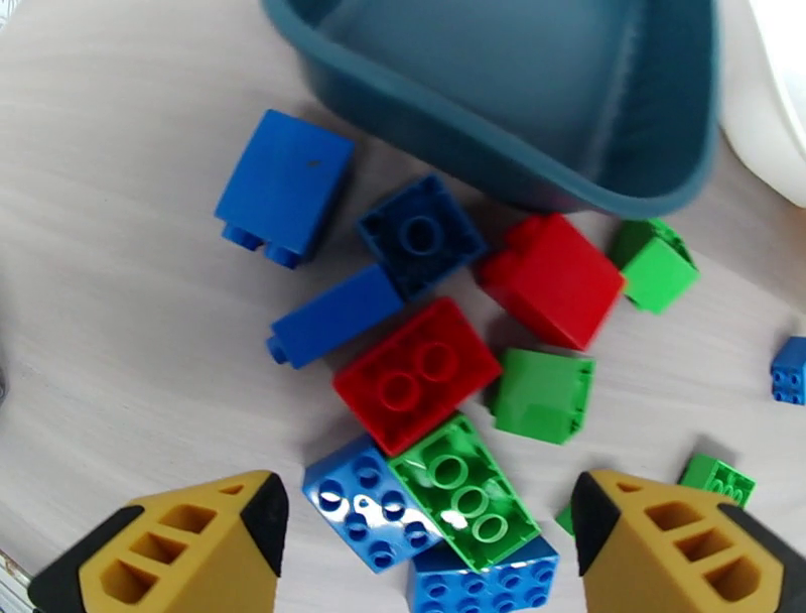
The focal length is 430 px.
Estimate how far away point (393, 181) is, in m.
0.158
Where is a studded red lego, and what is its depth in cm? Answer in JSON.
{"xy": [409, 381], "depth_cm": 13.7}
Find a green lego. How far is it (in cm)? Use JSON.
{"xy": [448, 471], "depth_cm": 14.1}
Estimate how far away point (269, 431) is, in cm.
14.7
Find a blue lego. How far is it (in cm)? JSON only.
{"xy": [278, 199], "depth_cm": 12.1}
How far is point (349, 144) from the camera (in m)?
0.126
